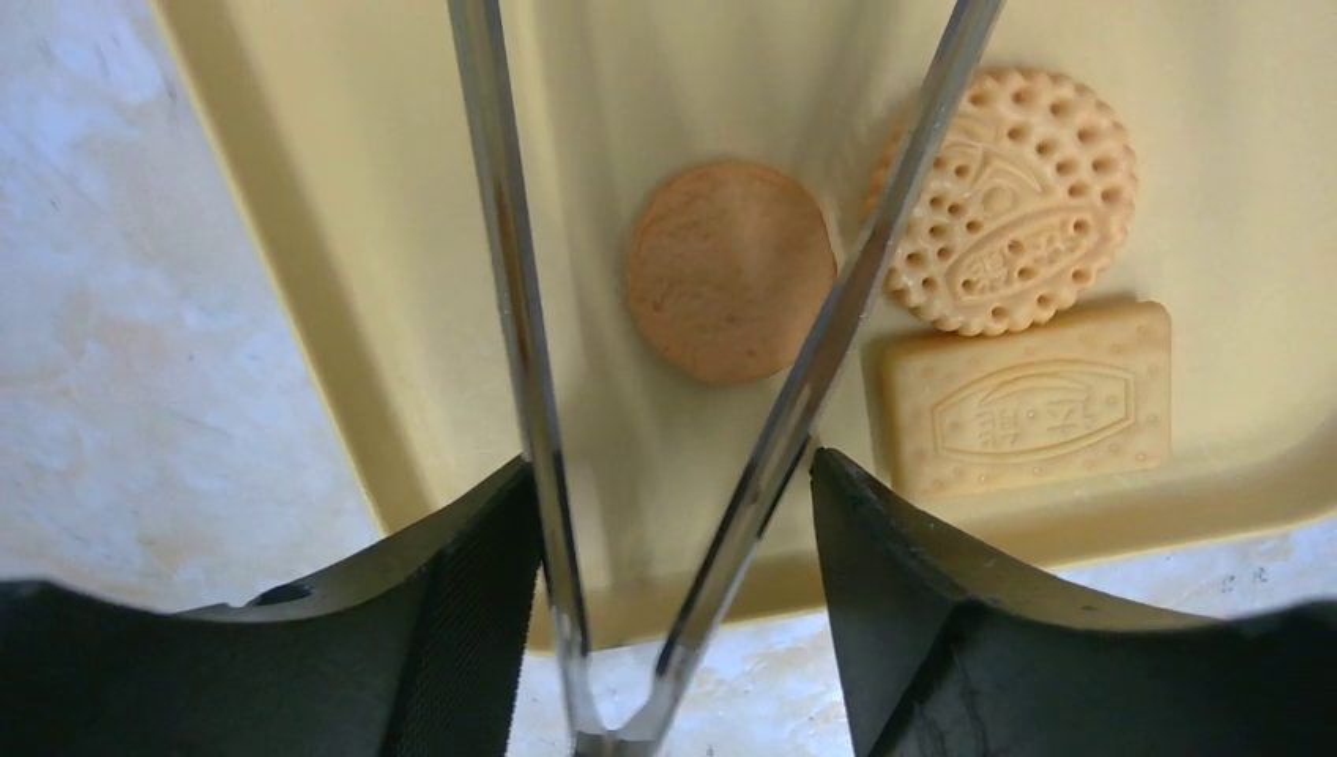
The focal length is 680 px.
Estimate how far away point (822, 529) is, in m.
0.141
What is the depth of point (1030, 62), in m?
0.124
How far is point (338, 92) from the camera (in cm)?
13.3
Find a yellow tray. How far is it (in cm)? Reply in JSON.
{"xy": [661, 85], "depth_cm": 12.9}
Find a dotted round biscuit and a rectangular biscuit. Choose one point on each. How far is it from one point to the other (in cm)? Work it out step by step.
Dotted round biscuit: pixel (1024, 212), depth ≈ 12.3 cm
Rectangular biscuit: pixel (1024, 409), depth ≈ 13.7 cm
Gap in the image plane ≈ 3.7 cm
Depth gap = 13.7 - 12.3 = 1.4 cm
Straight-line distance = √(gap in the image plane² + depth gap²) = √(3.7² + 1.4²) = 4.0 cm
